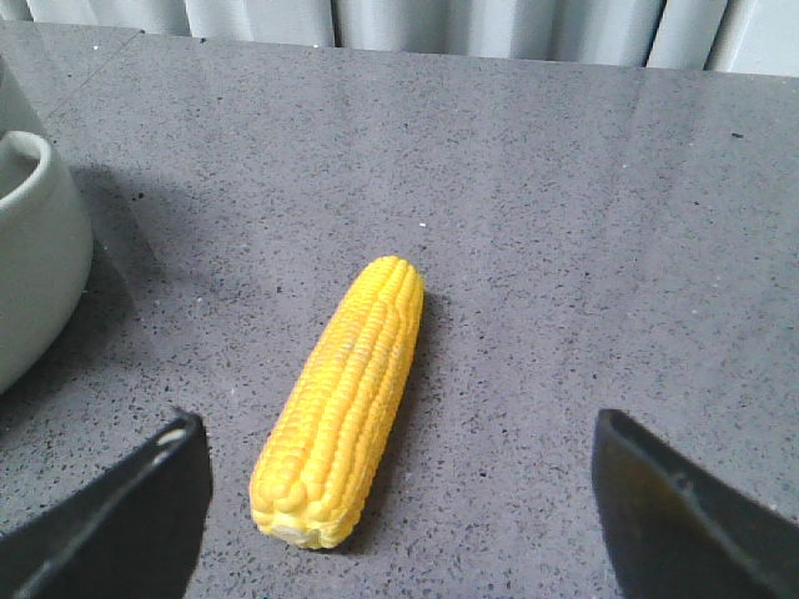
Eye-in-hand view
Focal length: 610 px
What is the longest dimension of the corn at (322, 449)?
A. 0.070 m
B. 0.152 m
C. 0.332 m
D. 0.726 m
B
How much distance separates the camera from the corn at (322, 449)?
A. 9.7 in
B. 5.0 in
A
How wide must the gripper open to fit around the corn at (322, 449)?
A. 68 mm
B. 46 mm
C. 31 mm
B
